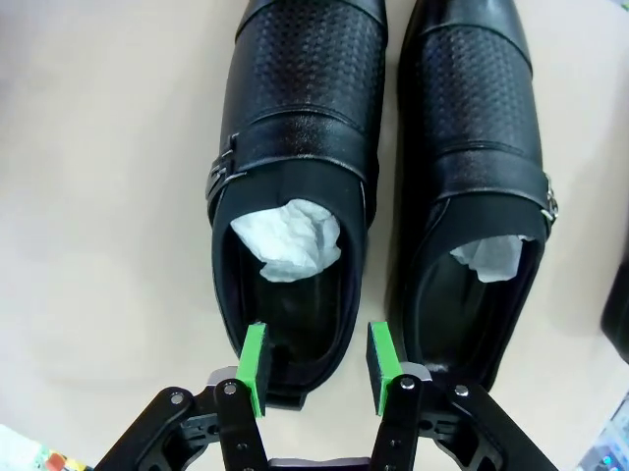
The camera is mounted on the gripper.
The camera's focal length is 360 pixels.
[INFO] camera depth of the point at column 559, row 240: 231 millimeters.
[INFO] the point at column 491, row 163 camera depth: 138 millimeters.
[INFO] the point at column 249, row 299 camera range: 191 millimeters.
